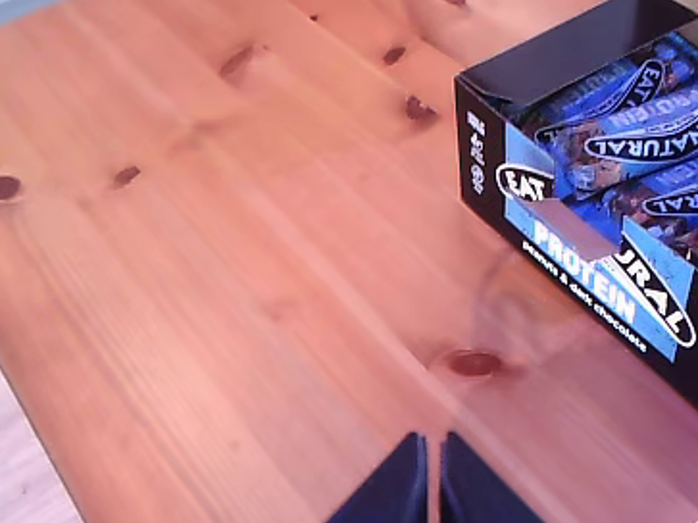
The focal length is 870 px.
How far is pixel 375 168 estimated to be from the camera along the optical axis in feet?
1.900

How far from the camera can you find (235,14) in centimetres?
74.0

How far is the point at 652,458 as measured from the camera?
15.91 inches

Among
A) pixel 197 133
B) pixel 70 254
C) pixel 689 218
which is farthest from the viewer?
pixel 197 133

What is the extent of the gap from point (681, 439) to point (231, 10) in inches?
20.39

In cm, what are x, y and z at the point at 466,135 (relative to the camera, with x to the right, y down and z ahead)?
(6.7, -7.3, 49.8)

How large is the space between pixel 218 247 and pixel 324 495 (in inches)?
7.48

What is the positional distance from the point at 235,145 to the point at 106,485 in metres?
0.263

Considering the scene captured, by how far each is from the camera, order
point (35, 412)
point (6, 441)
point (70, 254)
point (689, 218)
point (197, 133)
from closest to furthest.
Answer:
point (689, 218) → point (35, 412) → point (70, 254) → point (197, 133) → point (6, 441)

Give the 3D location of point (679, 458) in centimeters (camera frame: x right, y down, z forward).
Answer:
(15.7, 9.4, 40.2)

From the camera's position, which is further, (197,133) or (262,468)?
(197,133)

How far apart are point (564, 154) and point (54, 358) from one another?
0.994ft

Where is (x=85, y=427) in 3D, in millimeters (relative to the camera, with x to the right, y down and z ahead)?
(-137, 87, 468)

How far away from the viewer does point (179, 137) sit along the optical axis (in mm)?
631

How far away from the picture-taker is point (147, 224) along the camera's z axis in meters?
0.573

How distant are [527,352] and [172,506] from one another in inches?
7.70

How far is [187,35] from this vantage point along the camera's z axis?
72.7 cm

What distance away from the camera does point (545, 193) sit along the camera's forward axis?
44.8 cm

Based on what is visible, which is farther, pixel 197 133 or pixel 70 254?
pixel 197 133

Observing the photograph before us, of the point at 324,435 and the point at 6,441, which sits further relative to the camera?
the point at 6,441

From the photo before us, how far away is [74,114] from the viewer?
0.668 m

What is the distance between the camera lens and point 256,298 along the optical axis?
0.513 m

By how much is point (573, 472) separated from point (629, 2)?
0.279 meters
